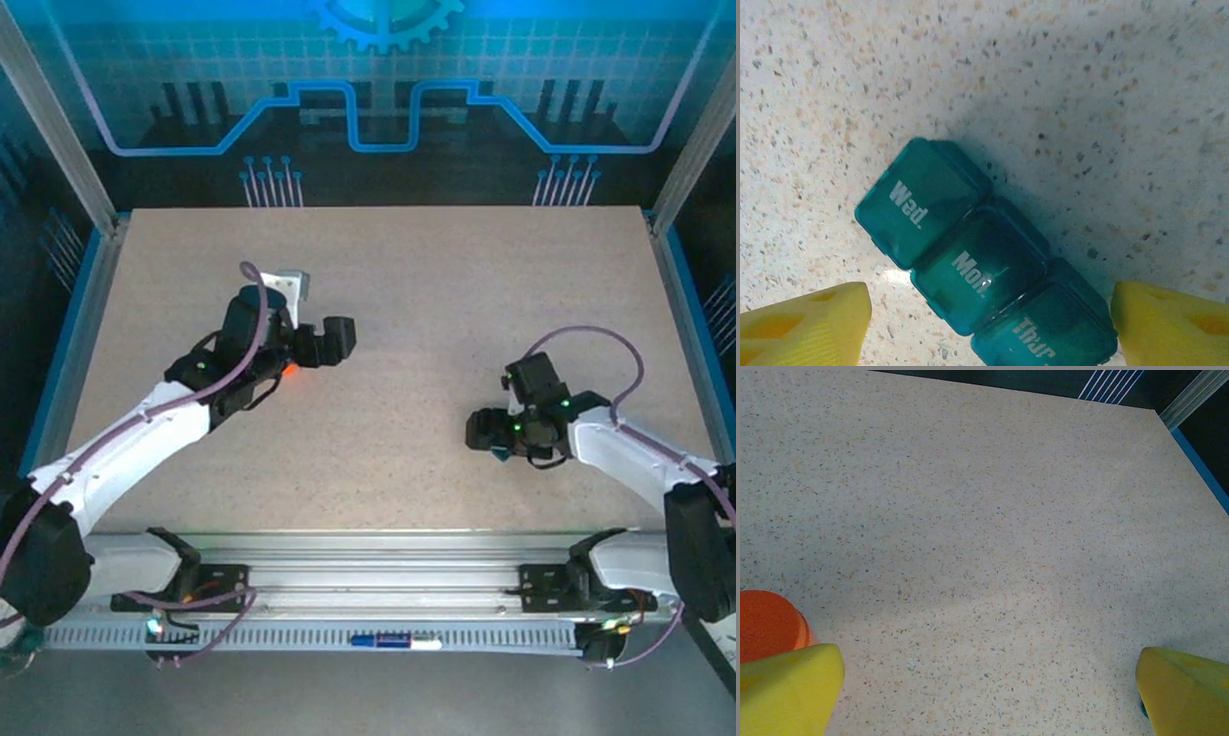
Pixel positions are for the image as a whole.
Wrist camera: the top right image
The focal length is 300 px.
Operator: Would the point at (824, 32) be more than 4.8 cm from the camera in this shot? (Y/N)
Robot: Y
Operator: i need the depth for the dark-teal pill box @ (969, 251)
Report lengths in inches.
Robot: 3.5 in
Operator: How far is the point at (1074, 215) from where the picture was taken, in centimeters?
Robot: 10.3 cm
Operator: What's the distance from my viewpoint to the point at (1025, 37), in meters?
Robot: 0.098 m
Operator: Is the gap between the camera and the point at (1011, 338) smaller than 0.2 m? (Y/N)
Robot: Y
